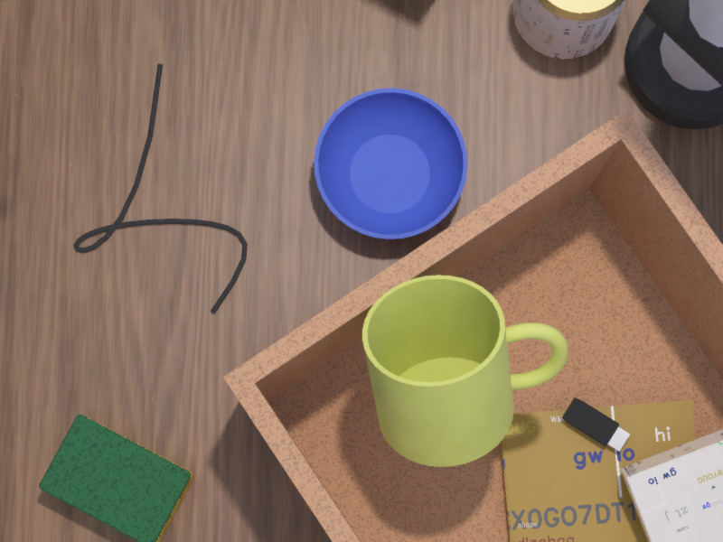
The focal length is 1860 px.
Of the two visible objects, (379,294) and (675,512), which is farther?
(675,512)

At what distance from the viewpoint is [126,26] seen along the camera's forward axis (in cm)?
133.9

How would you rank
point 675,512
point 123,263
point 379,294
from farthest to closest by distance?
1. point 123,263
2. point 675,512
3. point 379,294

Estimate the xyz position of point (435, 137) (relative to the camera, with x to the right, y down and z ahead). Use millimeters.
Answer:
(52, -94, 1312)

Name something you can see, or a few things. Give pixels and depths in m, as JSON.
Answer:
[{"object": "plug", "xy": [595, 425], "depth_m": 1.271}, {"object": "bowl", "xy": [390, 163], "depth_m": 1.321}]

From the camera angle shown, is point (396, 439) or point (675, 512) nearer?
point (396, 439)

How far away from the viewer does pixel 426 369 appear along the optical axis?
1.19 meters

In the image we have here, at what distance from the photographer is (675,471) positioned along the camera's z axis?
123.1 centimetres

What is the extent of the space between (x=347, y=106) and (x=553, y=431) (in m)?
0.27

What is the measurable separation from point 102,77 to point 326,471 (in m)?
0.32

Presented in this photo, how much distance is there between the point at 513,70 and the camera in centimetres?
133.4

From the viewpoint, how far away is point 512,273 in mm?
1311

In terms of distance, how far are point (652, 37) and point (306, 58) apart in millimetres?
245

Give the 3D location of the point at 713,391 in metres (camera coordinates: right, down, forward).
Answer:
(0.246, 0.084, 1.299)

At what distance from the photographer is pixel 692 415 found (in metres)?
1.28

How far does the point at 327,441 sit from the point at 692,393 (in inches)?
10.12

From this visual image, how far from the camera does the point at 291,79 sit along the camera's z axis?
1333mm

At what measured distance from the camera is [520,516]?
127.3 centimetres
